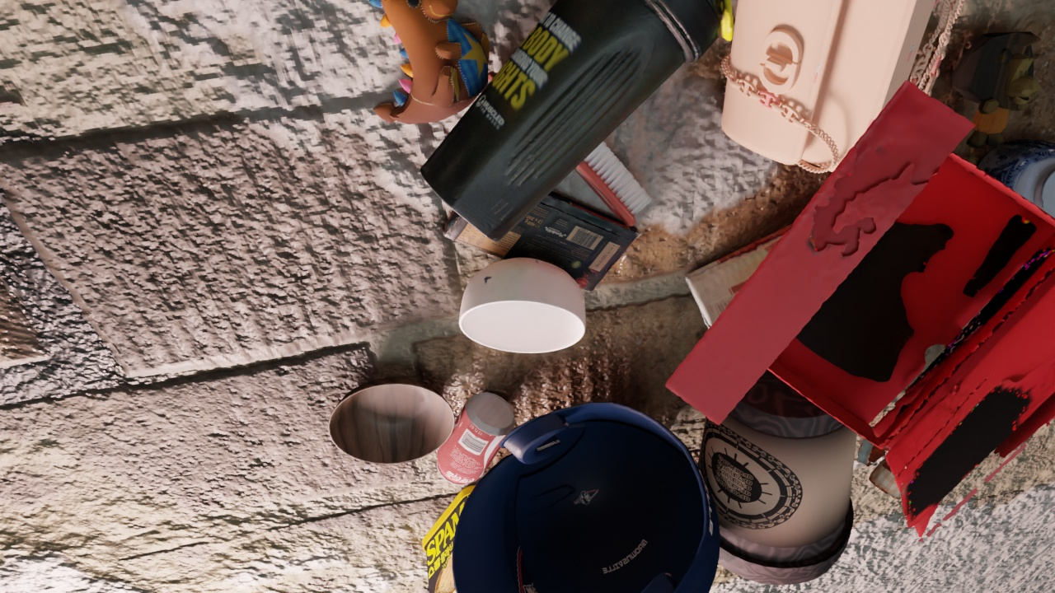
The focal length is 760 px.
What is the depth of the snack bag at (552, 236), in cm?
62.4
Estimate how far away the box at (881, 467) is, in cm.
82.1
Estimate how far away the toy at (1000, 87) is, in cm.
57.6
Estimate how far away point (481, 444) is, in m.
0.738
